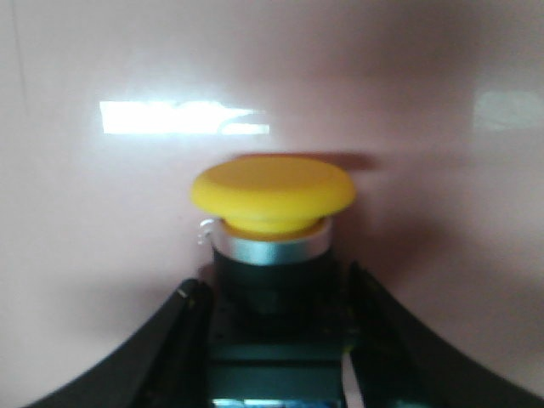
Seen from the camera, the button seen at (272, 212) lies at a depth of 9.1 centimetres.
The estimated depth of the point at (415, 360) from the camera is 7.3 centimetres.
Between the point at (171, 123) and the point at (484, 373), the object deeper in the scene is the point at (171, 123).
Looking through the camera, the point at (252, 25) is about 11.2 centimetres away.
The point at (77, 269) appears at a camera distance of 13.3 centimetres.
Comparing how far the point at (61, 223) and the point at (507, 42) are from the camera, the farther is the point at (61, 223).
